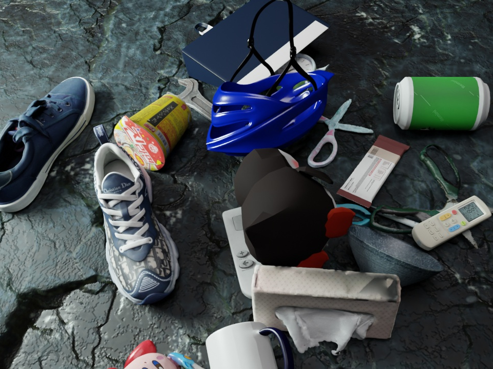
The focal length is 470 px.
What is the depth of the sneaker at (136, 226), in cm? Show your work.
Opposite edges: (101, 124), (141, 304)
Actual size across the line of sight ≈ 26.7 cm
Apparent size = √((141 - 101)² + (304 - 124)²) = 184 px
Distance = focal length × actual size / apparent size = 470 × 26.7 / 184 = 68.2 cm
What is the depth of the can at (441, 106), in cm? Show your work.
Opposite edges: (393, 103), (490, 103)
Actual size across the line of sight ≈ 16.2 cm
Apparent size = 490 - 393 = 97 px
Distance = focal length × actual size / apparent size = 470 × 16.2 / 97 = 78.5 cm
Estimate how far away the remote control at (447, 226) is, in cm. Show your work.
Opposite edges: (415, 242), (485, 204)
Actual size across the line of sight ≈ 11.4 cm
Apparent size = √((485 - 415)² + (242 - 204)²) = 80 px
Distance = focal length × actual size / apparent size = 470 × 11.4 / 80 = 67.0 cm
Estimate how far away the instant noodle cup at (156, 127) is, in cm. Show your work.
Opposite edges: (181, 99), (130, 155)
Actual size across the line of sight ≈ 13.0 cm
Apparent size = √((181 - 130)² + (155 - 99)²) = 76 px
Distance = focal length × actual size / apparent size = 470 × 13.0 / 76 = 80.4 cm
